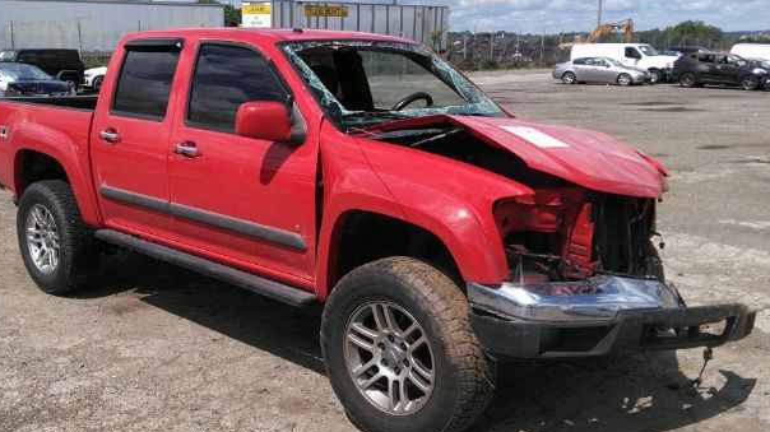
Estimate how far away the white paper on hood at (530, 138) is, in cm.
385.5
